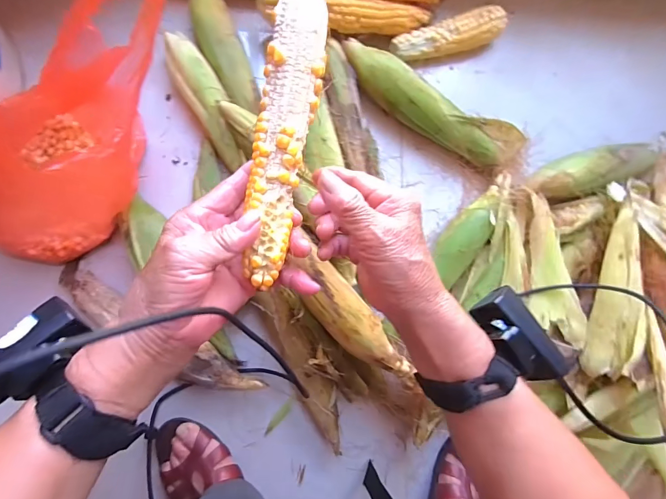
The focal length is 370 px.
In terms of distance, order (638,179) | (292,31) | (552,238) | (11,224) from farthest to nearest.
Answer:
(638,179), (552,238), (11,224), (292,31)

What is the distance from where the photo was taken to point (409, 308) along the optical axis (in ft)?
0.823

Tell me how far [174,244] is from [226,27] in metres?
0.322

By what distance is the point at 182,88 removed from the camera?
0.427 metres

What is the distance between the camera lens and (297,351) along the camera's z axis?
0.432 m

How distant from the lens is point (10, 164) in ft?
0.966

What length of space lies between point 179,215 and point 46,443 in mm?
153

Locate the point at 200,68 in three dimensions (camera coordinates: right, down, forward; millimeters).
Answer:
(-153, -205, 418)

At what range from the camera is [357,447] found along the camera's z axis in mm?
493

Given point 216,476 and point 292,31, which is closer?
point 292,31

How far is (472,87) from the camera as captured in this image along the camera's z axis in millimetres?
539

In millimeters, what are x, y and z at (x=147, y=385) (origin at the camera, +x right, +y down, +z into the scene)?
(-125, 92, 236)

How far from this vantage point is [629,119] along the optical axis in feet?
2.022

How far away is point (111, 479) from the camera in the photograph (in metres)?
0.495

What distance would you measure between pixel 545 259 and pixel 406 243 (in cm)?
32.2

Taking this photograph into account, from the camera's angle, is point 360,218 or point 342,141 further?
point 342,141

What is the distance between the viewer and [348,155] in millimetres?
453

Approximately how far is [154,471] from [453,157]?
0.558 meters

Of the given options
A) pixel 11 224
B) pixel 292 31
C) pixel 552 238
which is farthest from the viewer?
pixel 552 238

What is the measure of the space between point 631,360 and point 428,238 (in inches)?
10.62

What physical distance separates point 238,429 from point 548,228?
1.558 ft

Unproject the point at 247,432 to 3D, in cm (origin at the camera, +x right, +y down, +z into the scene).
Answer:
(-11.3, 23.9, 46.3)

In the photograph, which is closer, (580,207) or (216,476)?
(216,476)
